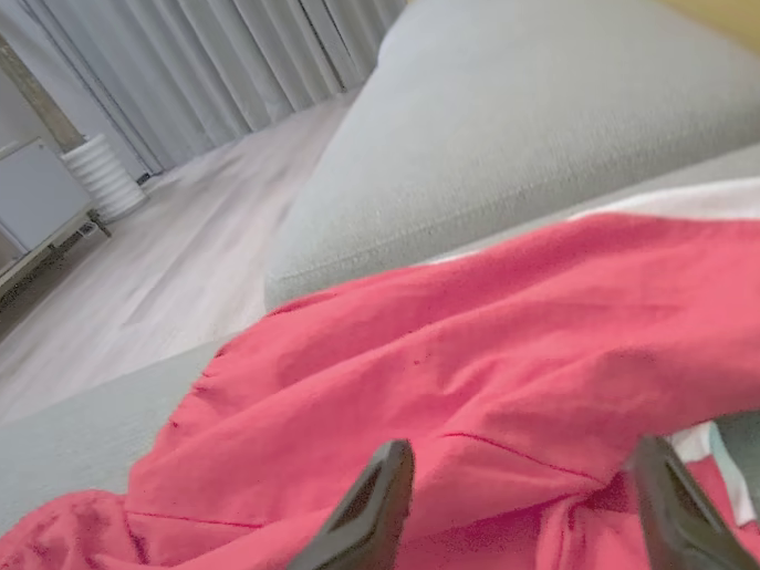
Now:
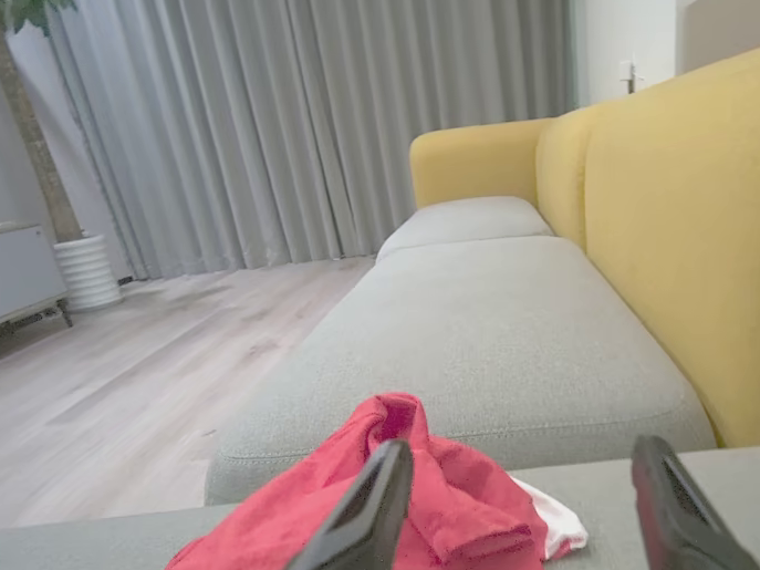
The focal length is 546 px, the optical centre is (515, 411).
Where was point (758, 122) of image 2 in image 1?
out of view
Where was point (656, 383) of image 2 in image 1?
[740, 74]
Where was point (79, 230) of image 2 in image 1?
[78, 135]
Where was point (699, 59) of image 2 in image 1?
out of view
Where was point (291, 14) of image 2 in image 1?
out of view
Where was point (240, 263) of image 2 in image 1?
[245, 128]
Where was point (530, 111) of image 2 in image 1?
out of view
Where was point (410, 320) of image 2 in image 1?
[429, 94]
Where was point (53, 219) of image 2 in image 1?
[50, 129]
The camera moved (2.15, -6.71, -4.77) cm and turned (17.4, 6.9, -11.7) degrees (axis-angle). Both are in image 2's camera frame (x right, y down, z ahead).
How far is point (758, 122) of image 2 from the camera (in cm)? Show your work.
Same point in image 1: out of view, so can't triangulate
Depth ≈ 50.1 cm
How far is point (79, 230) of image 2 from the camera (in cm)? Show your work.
Same point in image 1: (78, 135)
Lens distortion: too large to triangulate
Depth ≈ 279.0 cm
